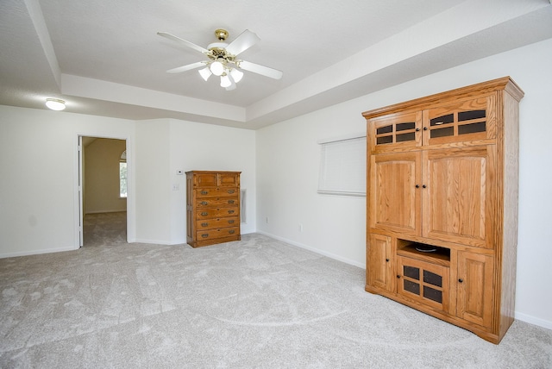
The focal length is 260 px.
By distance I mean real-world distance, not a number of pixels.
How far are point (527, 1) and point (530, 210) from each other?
161cm

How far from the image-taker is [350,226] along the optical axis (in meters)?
3.71

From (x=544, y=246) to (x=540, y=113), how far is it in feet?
3.63

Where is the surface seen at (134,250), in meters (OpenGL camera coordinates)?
(-2.45, -1.14, -4.43)

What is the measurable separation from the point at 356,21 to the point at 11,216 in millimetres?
5623

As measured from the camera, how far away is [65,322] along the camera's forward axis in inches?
85.9

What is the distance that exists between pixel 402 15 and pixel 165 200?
14.9 ft

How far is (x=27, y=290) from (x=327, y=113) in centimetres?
441

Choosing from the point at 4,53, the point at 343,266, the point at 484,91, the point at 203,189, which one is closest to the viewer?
the point at 484,91

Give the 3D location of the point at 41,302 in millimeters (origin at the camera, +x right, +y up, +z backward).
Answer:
(-2328, -1170, -2547)

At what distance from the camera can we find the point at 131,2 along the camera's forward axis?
204 cm

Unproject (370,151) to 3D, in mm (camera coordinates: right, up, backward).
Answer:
(1015, 357, -2754)

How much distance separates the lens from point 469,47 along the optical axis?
225cm

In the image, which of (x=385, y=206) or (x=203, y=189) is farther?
(x=203, y=189)

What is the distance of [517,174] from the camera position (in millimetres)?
2203

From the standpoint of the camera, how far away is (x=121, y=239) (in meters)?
5.23

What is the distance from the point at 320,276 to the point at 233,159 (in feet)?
10.8

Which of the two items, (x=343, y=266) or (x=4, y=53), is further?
(x=343, y=266)

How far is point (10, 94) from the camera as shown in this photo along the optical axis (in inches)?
136

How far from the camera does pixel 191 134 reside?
510 cm

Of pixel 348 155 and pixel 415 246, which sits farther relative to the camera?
pixel 348 155

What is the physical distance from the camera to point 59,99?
12.1 feet

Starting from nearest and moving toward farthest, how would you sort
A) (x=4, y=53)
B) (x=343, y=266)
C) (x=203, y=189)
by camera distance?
(x=4, y=53) → (x=343, y=266) → (x=203, y=189)
